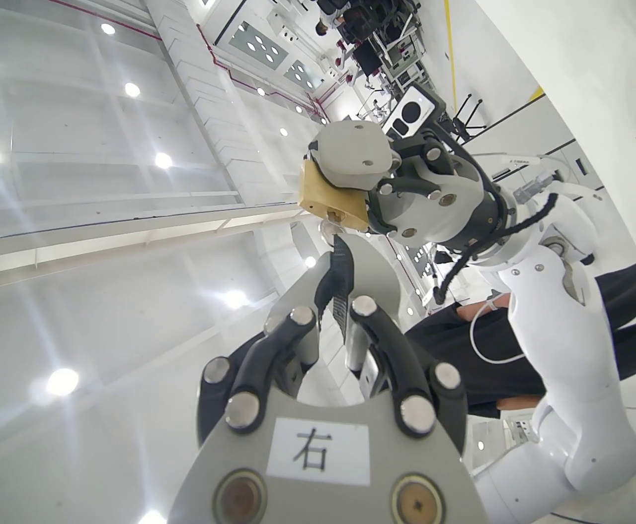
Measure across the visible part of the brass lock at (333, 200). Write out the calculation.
Real size ≈ 5.8 cm
Edges: (299, 179), (368, 222)
Size in pixels = √((368 − 299)² + (222 − 179)²) = 81 px
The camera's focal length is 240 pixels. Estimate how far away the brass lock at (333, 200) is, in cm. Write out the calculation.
Distance from the camera = focal length × real size / size in pixels = 240 × 5.8 / 81 = 17.2 cm
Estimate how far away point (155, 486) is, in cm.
189.0
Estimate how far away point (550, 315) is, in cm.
25.3
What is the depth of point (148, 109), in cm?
362.9
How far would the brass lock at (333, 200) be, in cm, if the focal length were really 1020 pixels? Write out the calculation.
Distance from the camera = focal length × real size / size in pixels = 1020 × 5.8 / 81 = 73.0 cm
